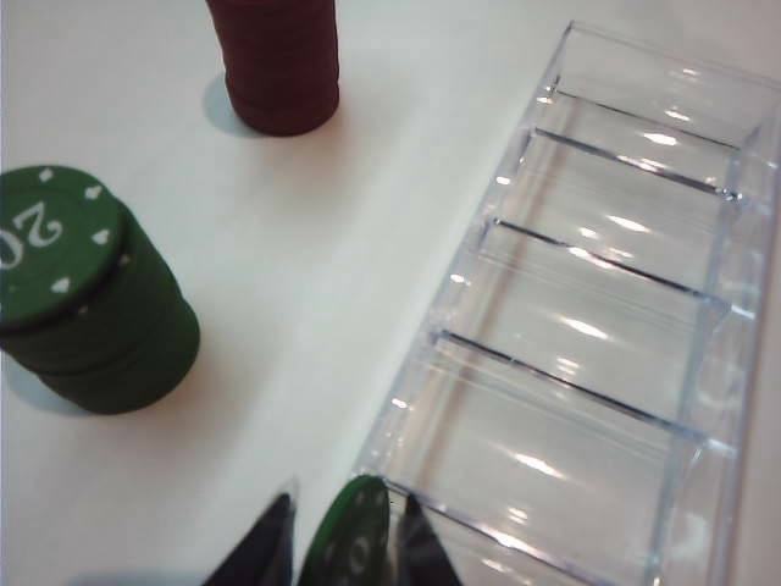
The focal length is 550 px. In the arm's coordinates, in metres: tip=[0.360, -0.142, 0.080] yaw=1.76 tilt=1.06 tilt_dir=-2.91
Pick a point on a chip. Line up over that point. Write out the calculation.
Chip: pixel (350, 537)
Where the gripper would land: (354, 526)
Offset right in the image ≈ -0.001 m
Offset up in the image ≈ -0.001 m
Image right, in the arm's axes = (cos(yaw), sin(yaw)) = (cos(1.76), sin(1.76)) = (-0.188, 0.982)
Image up, in the arm's axes = (-sin(yaw), cos(yaw)) = (-0.982, -0.188)
Move = offset right × image right + offset up × image up = -0.001 × (-0.188, 0.982) + (-0.001) × (-0.982, -0.188) = (0.001, -0.001) m
New position = tip + move = (0.360, -0.142) + (0.001, -0.001) = (0.361, -0.143) m
Distance to move = √(0.001² + (-0.001)²) = 0.001 m
Lined up to begin with (within 0.02 m)? 0.001 < 0.02, so yes
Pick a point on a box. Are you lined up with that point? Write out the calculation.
Box: pixel (610, 368)
Where the gripper would land: (354, 526)
Offset right in the image ≈ 0.065 m
Offset up in the image ≈ 0.050 m
Image right, in the arm's axes = (cos(yaw), sin(yaw)) = (cos(1.76), sin(1.76)) = (-0.188, 0.982)
Image up, in the arm's axes = (-sin(yaw), cos(yaw)) = (-0.982, -0.188)
Move = offset right × image right + offset up × image up = 0.065 × (-0.188, 0.982) + 0.050 × (-0.982, -0.188) = (-0.061, 0.054) m
New position = tip + move = (0.360, -0.142) + (-0.061, 0.054) = (0.299, -0.088) m
Distance to move = √((-0.061)² + 0.054²) = 0.081 m
Lined up (within 0.02 m)? 0.081 ≥ 0.02, so no
